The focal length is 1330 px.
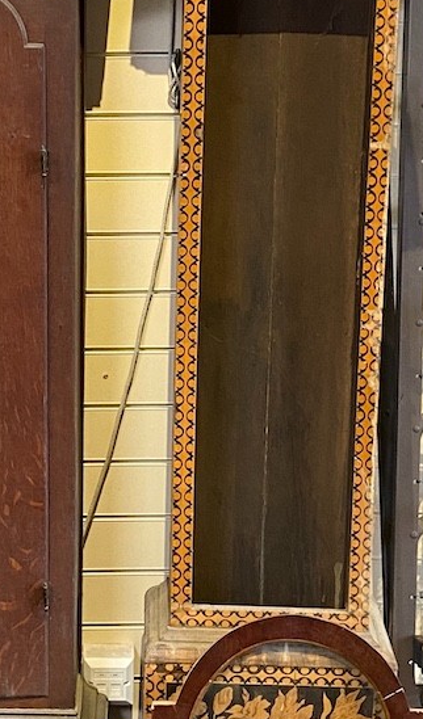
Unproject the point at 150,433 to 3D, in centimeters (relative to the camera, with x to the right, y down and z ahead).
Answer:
(-11, 13, 236)

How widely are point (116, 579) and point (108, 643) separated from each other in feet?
0.41

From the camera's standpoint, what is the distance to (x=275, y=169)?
7.01 ft

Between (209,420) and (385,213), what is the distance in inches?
18.8

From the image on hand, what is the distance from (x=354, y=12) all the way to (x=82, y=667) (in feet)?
3.92

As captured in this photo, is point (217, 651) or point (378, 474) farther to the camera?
point (378, 474)

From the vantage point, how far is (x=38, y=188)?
1.95 metres

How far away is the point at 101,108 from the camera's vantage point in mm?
2202

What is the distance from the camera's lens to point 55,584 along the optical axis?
213cm

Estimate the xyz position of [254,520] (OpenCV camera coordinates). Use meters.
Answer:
(0.07, 0.27, 2.29)

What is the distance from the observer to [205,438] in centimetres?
226

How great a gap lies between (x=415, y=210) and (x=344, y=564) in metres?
0.64

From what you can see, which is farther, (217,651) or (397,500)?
(397,500)

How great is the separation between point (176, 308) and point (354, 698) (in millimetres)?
665

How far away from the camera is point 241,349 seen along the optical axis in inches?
87.6

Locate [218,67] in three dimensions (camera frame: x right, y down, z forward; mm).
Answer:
(13, -464, 2090)

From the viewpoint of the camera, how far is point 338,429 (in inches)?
87.0

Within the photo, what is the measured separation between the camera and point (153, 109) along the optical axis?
2.21 m

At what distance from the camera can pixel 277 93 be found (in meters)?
2.10

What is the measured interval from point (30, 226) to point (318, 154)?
482 mm
